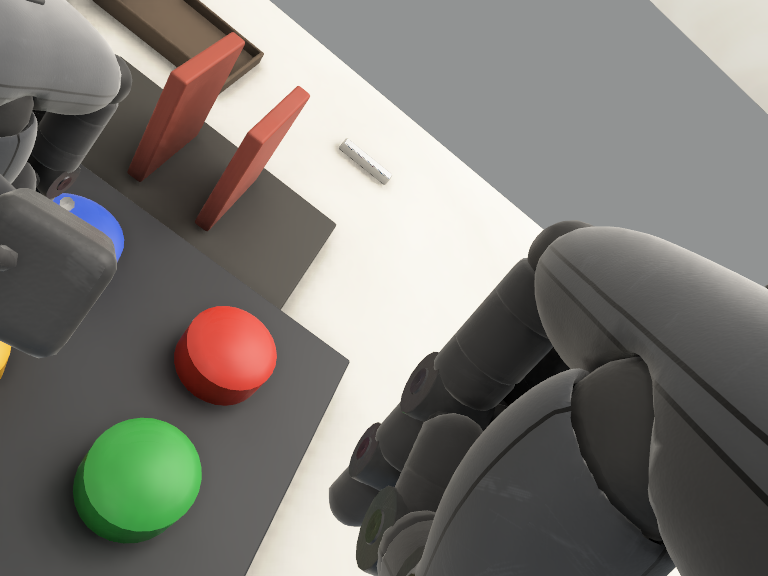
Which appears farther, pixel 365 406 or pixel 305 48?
pixel 305 48

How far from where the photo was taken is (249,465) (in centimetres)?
36.3

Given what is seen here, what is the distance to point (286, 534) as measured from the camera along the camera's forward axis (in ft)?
1.277

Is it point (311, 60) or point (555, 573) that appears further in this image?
point (311, 60)

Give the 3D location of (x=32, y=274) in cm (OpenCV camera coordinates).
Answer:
(-4.7, -0.2, 8.3)

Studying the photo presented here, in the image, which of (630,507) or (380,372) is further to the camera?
(380,372)

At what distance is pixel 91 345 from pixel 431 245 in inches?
14.27

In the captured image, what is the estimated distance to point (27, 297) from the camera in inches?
3.29

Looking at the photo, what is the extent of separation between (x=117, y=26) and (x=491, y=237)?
1.386 feet

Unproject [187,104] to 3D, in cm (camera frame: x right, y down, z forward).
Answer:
(-13.0, -12.1, 41.6)

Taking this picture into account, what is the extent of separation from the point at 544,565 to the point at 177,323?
0.337 meters

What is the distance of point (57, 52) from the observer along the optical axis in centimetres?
17.9

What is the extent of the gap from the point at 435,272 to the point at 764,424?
0.552 m

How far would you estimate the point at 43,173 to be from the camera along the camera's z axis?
0.237 m

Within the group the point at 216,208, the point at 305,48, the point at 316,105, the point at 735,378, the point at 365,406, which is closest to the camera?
the point at 735,378

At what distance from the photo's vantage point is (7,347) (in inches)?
11.83

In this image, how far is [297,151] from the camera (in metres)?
0.594

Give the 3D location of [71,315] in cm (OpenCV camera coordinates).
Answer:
(-4.3, 0.4, 8.6)

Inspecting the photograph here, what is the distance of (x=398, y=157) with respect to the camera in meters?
0.686

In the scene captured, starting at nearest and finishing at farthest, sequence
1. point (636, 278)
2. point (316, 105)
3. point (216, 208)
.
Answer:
1. point (636, 278)
2. point (216, 208)
3. point (316, 105)

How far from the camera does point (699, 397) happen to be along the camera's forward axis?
0.071 m

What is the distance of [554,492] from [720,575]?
0.023 m

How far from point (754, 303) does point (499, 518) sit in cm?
4.4
